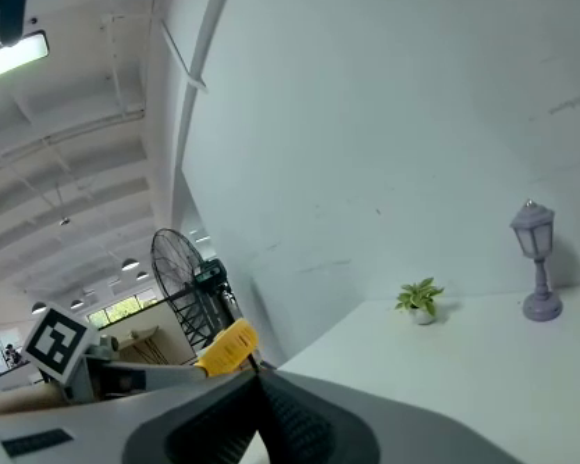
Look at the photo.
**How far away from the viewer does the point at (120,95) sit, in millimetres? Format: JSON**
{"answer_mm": 1569}

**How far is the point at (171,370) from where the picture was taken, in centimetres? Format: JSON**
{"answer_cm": 15.6}

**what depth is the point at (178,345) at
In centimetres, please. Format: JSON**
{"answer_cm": 211.7}

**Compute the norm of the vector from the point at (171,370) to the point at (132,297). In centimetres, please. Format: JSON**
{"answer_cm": 546.3}

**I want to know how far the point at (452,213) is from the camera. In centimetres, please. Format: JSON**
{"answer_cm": 40.0}

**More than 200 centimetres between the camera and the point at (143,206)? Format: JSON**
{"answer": true}

